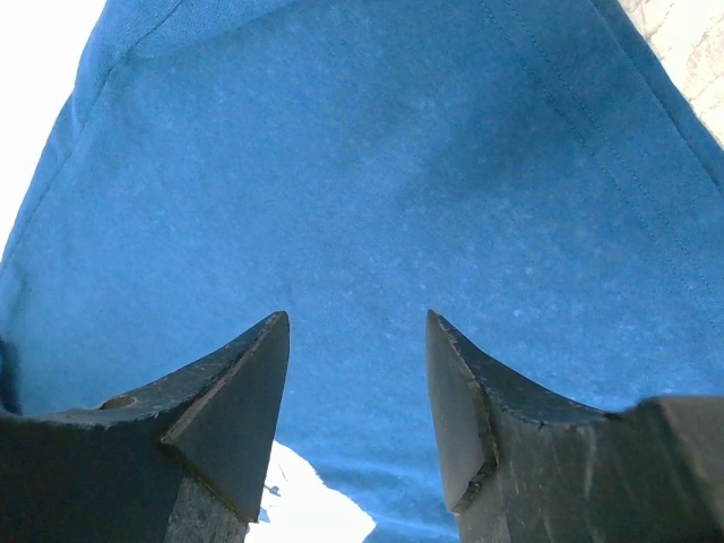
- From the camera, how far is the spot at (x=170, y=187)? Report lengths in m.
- 0.219 metres
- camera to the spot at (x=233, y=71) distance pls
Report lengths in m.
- 0.185 metres
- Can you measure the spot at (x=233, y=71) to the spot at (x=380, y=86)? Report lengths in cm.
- 6.3 centimetres
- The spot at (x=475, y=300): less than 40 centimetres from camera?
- Yes
